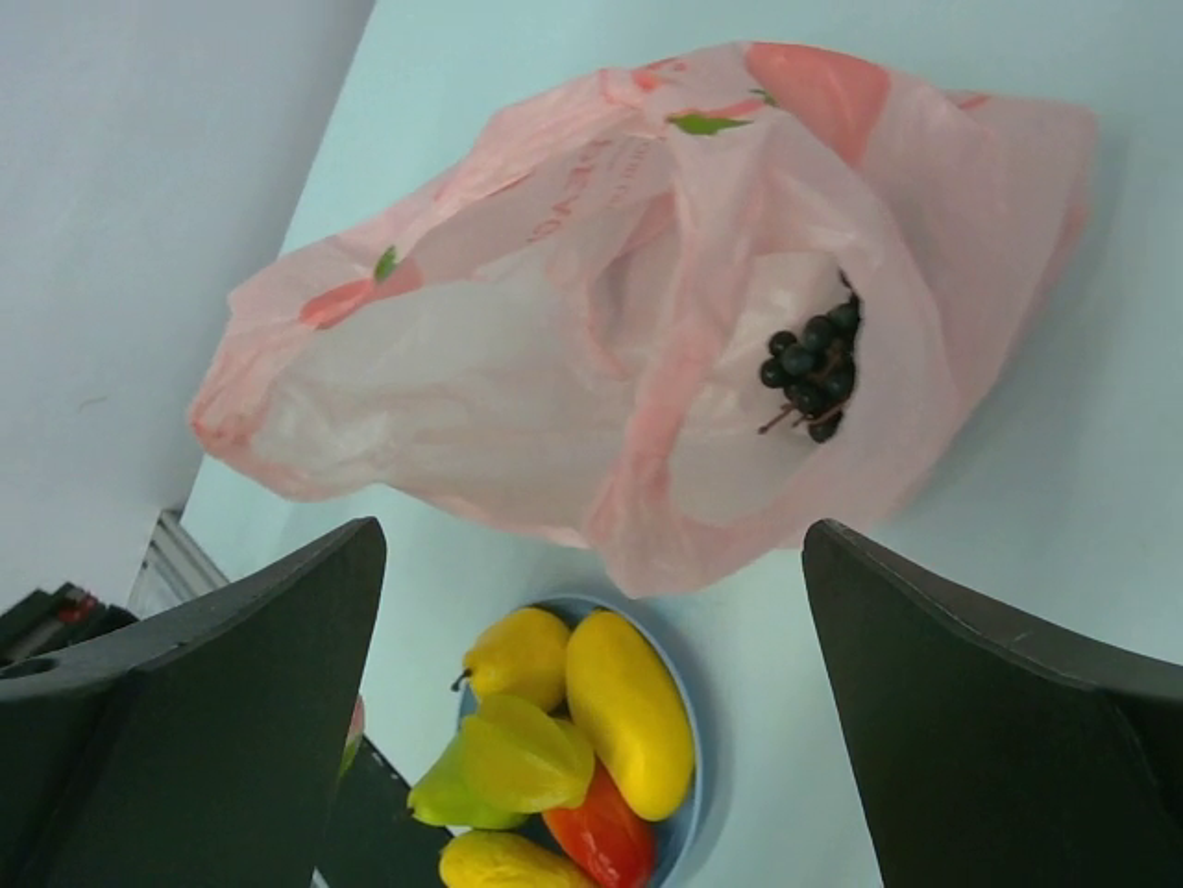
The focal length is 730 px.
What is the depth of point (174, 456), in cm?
90.1
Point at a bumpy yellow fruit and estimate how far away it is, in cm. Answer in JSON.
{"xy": [625, 703], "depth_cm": 41.1}
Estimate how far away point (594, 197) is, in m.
0.372
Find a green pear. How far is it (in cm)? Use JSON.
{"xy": [440, 800], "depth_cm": 43.6}
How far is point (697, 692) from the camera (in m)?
0.443
